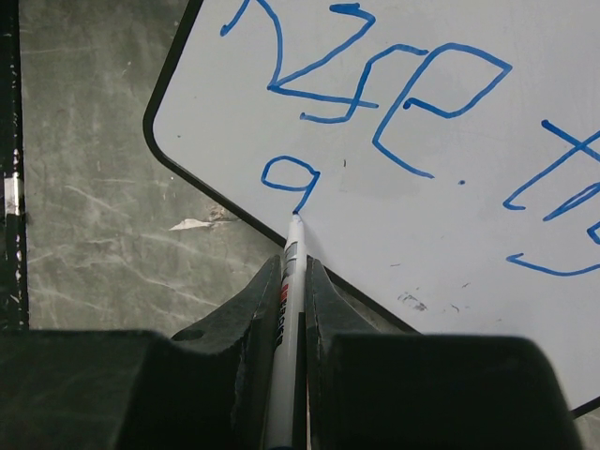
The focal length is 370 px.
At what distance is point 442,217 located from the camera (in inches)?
6.91

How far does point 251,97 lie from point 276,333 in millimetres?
110

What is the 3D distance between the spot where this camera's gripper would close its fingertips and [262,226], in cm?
5.5

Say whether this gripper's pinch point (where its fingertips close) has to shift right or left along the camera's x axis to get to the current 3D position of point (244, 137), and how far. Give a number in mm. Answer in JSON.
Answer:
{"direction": "left", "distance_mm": 25}

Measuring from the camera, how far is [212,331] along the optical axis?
0.079 metres

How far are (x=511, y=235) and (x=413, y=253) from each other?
4.5 centimetres

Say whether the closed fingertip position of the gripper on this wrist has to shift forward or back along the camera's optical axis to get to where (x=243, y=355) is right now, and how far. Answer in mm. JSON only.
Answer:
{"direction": "back", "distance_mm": 83}

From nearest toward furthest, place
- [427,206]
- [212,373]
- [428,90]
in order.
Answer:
[212,373] < [428,90] < [427,206]

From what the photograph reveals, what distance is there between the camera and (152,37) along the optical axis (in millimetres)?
265

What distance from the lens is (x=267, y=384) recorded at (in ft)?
0.305

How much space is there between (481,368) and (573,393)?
0.783 ft

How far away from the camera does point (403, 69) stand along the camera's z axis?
0.496 feet

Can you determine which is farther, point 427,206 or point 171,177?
point 171,177

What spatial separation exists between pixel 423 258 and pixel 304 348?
106 millimetres

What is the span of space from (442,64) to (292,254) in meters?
0.098

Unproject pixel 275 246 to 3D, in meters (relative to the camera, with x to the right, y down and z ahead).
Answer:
(-0.021, 0.015, 0.243)

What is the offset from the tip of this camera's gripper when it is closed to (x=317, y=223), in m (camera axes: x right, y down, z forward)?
(0.011, -0.018, 0.042)

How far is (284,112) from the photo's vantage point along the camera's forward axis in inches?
6.66

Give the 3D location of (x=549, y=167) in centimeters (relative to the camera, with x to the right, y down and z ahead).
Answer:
(10.4, -2.4, 15.6)

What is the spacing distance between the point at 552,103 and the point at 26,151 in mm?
317

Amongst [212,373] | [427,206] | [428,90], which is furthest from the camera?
[427,206]

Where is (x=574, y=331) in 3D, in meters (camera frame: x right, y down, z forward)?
(0.139, 0.056, 0.189)

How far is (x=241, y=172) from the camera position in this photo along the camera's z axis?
0.187 meters

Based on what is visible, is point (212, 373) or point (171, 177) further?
point (171, 177)

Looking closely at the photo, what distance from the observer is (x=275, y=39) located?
0.156 m

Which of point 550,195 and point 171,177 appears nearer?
point 550,195

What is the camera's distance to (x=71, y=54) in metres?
0.266
